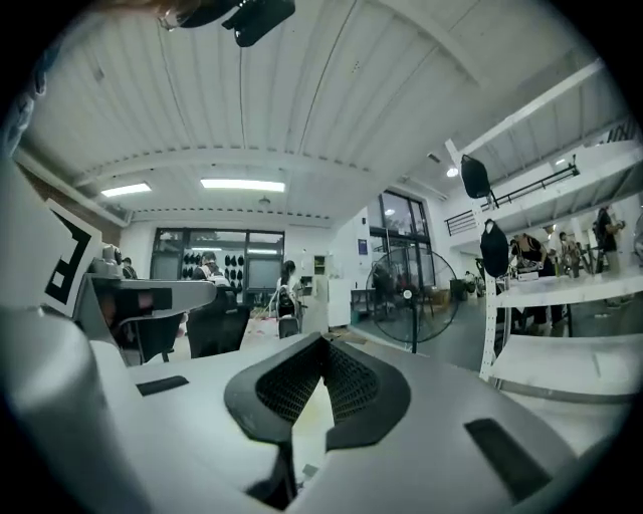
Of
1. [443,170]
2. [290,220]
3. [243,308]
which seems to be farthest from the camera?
[443,170]

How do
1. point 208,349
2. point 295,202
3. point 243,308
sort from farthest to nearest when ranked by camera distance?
point 295,202, point 243,308, point 208,349

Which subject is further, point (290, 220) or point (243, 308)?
point (290, 220)

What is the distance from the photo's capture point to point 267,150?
5.470ft

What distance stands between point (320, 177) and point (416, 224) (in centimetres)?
511.2

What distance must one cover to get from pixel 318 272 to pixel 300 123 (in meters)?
2.635

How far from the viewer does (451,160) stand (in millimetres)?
3681

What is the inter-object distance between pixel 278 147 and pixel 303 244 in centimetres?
227.2

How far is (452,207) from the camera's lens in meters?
5.421

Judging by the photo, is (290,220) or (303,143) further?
(290,220)

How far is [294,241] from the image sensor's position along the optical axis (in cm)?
360.0

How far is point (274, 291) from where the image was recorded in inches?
135.30

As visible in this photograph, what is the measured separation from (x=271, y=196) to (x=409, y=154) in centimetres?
241.1

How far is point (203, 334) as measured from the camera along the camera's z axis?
2.242 feet

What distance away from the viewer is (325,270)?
3303 millimetres

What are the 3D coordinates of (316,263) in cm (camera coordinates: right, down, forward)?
(-12.6, 11.2, 326.5)

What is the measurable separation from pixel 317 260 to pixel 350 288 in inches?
36.73

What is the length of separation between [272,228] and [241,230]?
78.7cm

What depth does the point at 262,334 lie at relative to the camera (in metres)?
2.716

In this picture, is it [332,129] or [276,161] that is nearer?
[332,129]

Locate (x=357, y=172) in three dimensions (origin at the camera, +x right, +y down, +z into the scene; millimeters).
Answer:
(521, -1311, 2091)

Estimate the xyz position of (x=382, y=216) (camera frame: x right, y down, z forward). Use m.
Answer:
(2.102, -1.490, 5.056)

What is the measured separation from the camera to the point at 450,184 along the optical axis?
4.900 m
